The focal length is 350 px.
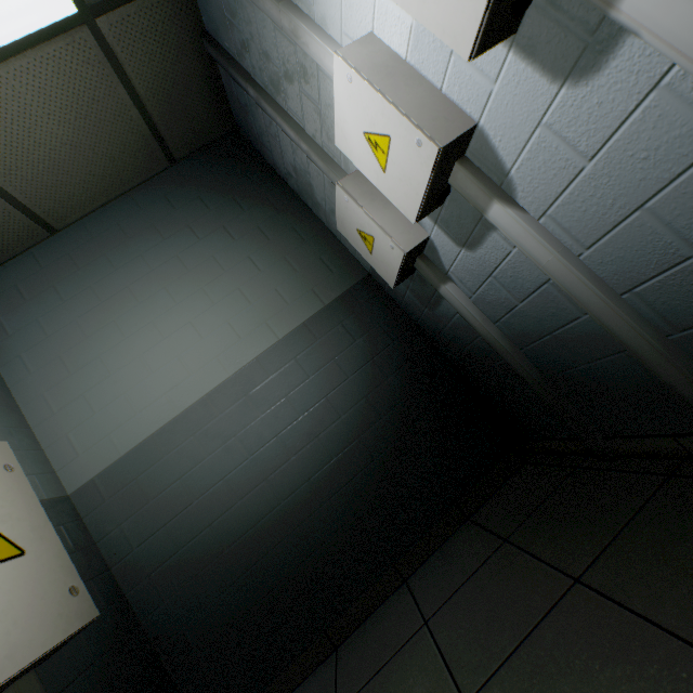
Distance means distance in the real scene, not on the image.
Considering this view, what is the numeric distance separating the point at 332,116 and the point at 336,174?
0.93ft

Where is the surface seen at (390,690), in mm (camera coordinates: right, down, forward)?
(164, 1289, 1299)

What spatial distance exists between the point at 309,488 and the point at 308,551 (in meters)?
0.34

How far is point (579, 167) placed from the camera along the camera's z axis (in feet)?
2.98

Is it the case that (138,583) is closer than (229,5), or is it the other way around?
(229,5)

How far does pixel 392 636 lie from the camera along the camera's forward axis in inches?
62.6

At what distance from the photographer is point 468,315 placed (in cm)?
172

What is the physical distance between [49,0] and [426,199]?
2.10 meters

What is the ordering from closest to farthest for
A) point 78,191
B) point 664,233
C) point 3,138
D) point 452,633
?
1. point 664,233
2. point 452,633
3. point 3,138
4. point 78,191

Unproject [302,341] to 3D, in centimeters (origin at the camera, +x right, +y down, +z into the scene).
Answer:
(-30, -3, 237)

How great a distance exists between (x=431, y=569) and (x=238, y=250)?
7.80 feet

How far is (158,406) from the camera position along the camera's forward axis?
2.23 metres

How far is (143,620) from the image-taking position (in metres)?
1.90

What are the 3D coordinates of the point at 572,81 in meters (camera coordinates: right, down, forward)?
(0.52, -0.61, 0.80)

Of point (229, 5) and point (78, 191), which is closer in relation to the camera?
point (229, 5)

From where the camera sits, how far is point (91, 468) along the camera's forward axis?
2117mm

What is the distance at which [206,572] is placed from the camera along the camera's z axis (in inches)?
77.7

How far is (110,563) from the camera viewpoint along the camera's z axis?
77.9 inches

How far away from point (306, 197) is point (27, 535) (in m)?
2.43

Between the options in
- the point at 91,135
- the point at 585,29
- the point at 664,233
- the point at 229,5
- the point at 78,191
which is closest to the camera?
the point at 585,29

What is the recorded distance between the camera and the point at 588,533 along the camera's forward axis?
1253 millimetres

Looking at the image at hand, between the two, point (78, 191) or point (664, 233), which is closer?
point (664, 233)

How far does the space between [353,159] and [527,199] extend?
72cm
